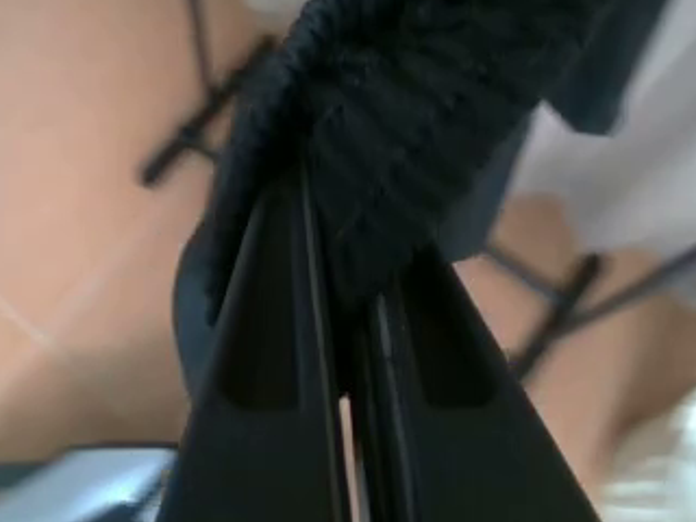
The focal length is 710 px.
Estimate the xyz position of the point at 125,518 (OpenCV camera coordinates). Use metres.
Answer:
(-0.289, 0.333, 0.910)

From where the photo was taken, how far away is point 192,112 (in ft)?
4.56

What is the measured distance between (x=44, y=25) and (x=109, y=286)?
1.980 ft

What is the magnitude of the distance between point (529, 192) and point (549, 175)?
0.07 meters

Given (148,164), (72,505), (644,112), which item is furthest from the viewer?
(148,164)

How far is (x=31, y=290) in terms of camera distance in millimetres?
1235

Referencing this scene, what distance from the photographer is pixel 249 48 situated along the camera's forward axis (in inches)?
56.18

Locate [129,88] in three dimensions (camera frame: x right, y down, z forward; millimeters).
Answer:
(-444, -352, 1390)

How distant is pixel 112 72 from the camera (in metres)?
1.40

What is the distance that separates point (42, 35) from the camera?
55.40 inches

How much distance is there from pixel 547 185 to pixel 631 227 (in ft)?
0.59

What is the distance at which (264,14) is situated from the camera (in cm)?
143.2

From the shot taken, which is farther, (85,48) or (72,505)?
(85,48)

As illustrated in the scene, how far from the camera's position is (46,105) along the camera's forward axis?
135.5cm

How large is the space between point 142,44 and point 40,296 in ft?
1.86

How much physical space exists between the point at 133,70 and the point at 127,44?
0.07m

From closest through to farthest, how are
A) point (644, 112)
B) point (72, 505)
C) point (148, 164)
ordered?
point (72, 505), point (644, 112), point (148, 164)

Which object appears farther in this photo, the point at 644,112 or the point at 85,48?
the point at 85,48

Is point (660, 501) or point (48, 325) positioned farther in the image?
point (48, 325)

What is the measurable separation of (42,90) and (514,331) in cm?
102.5

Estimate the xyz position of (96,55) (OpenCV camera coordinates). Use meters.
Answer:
(-0.521, -0.426, 1.406)

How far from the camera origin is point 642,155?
1127mm

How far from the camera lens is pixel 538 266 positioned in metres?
1.35
